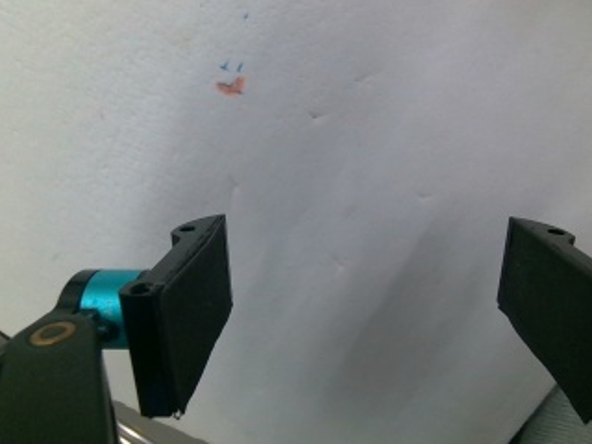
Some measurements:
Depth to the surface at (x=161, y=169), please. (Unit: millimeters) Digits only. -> 143
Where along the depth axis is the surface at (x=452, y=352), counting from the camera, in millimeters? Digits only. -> 136
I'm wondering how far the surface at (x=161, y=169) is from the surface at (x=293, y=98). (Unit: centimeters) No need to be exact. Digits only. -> 5
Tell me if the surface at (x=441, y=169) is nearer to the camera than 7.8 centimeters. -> nope
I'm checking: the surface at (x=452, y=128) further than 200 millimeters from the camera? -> nope
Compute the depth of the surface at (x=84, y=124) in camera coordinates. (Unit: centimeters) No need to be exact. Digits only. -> 15
